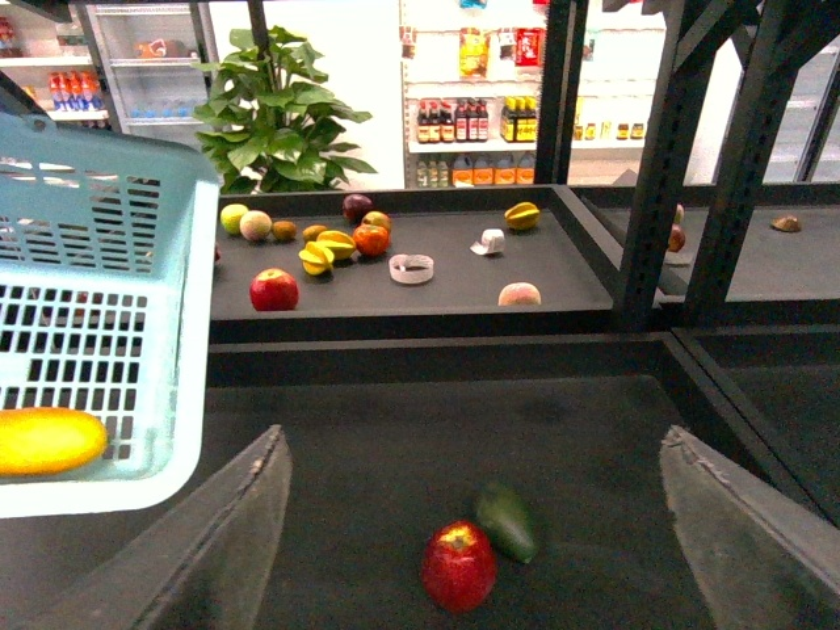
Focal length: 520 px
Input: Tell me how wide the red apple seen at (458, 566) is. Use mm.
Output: 75 mm
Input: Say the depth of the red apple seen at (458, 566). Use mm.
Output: 495 mm
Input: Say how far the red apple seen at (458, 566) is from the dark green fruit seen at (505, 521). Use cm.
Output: 9 cm
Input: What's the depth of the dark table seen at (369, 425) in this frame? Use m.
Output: 0.76 m
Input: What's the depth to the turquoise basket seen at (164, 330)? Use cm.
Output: 55 cm
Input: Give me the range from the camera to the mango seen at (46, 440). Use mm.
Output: 416 mm
